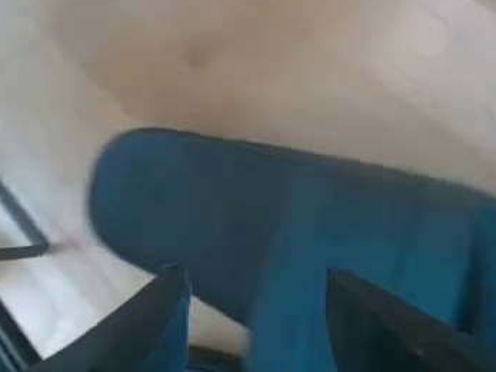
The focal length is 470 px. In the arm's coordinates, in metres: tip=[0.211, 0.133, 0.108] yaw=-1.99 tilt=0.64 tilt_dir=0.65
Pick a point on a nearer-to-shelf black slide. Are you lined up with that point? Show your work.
Nearer-to-shelf black slide: at (338, 251)
Going straight down, the gripper lands at: (369, 240)
Gap right in the picture ≈ -0.012 m
Gap up in the picture ≈ -0.005 m
Picture right, in the arm's axes = (cos(yaw), sin(yaw)) = (cos(-1.99), sin(-1.99)) = (-0.407, -0.913)
Picture up, in the arm's axes = (-sin(yaw), cos(yaw)) = (0.913, -0.407)
Move = gap right × picture right + gap up × picture up = -0.012 × (-0.407, -0.913) + (-0.005) × (0.913, -0.407) = (0.000, 0.013) m
New position = tip + move = (0.211, 0.133) + (0.000, 0.013) = (0.211, 0.146) m
Length of the move = √(0.000² + 0.013²) = 0.013 m
Lined up (within 0.02 m)? 0.013 < 0.02, so yes
